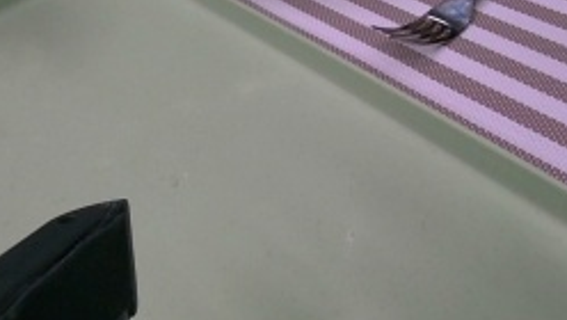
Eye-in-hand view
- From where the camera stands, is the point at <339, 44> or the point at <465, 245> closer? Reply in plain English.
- The point at <465, 245>, by the look of it.
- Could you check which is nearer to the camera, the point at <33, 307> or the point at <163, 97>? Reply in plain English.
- Going with the point at <33, 307>.
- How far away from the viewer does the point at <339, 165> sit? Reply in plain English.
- Somewhere near 0.202 metres.
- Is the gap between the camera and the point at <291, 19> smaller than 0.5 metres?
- Yes
